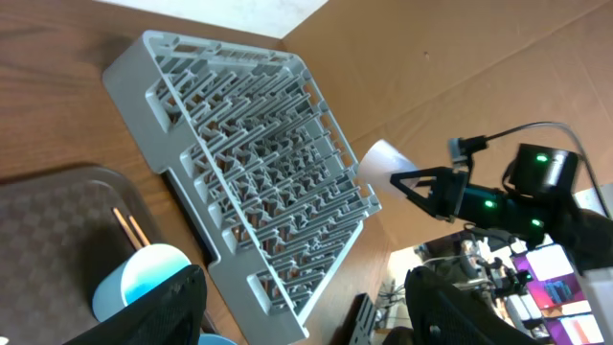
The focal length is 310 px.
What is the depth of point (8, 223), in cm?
29.2
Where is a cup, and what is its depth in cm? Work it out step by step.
Location: (158, 260)
Endpoints: (92, 305), (176, 248)
Size in pixels = √((176 - 92)² + (305 - 248)²) = 102 px
True size ≈ 9.9 cm
Distance = focal length × true size / size in pixels = 310 × 9.9 / 102 = 30.1 cm
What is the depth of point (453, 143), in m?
0.476
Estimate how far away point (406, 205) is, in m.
1.032
